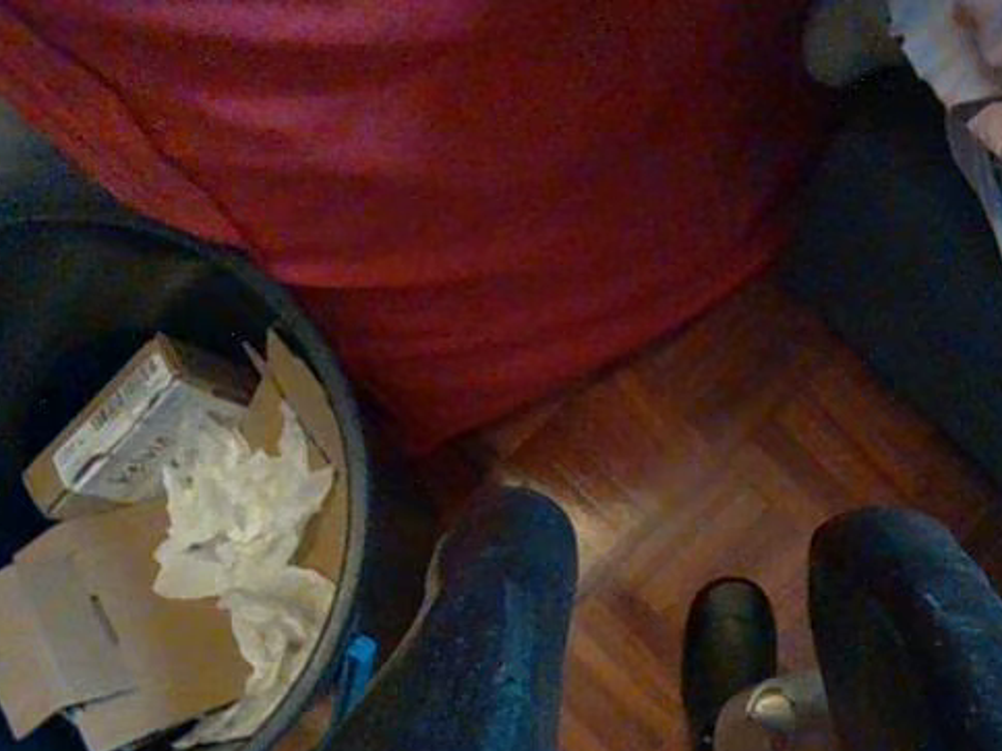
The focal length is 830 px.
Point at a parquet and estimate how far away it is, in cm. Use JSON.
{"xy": [696, 464], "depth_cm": 65.7}
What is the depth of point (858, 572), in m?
0.089
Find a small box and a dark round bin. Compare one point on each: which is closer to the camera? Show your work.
Small box: at (106, 456), depth ≈ 50.6 cm
Dark round bin: at (65, 290), depth ≈ 45.4 cm
Compare the depths: 45.4 < 50.6
Closer to the camera: dark round bin
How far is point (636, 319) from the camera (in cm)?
59.8
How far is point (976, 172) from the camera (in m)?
0.422
